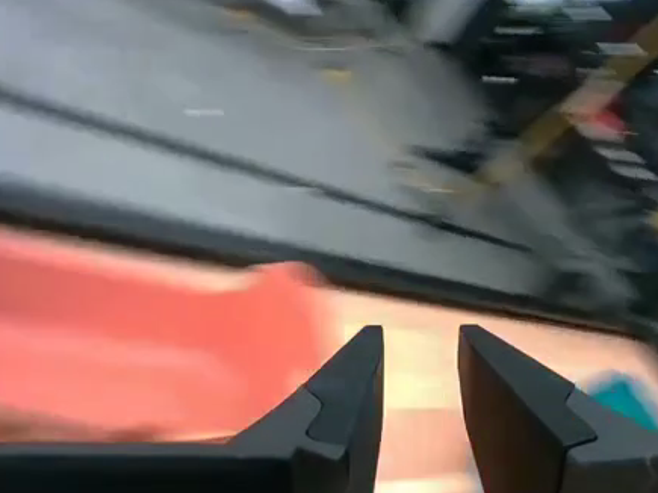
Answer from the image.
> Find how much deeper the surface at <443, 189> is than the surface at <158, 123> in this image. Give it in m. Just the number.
0.98
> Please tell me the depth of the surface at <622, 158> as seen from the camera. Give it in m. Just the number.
1.97
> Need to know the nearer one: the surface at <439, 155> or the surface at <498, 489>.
surface at <498, 489>
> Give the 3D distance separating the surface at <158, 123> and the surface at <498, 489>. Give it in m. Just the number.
1.95
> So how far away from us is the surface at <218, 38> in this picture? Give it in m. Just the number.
2.57
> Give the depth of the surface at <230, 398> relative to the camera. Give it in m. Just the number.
0.27
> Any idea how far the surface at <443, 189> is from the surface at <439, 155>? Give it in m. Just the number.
0.43
